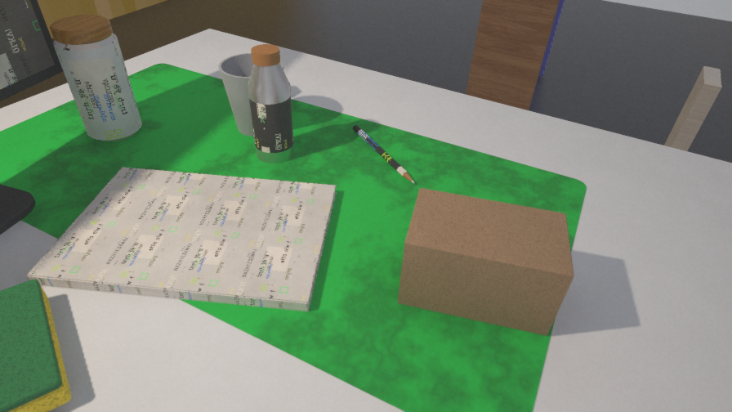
the jar near (96, 76) camera distance ... 53.5 centimeters
the pencil near (382, 153) → the surface at (493, 354) length ... 28.9 centimeters
the box near (486, 261) z-depth ... 35.3 centimeters
more distant of the pencil near (382, 153) / the surface at (475, 122) ... the surface at (475, 122)
lens-to-surface at (64, 359) distance ... 35.5 centimeters
sensor-to-bottle near (270, 105) distance ... 52.0 centimeters
the surface at (179, 226) or the surface at (493, 354) in front ... the surface at (493, 354)
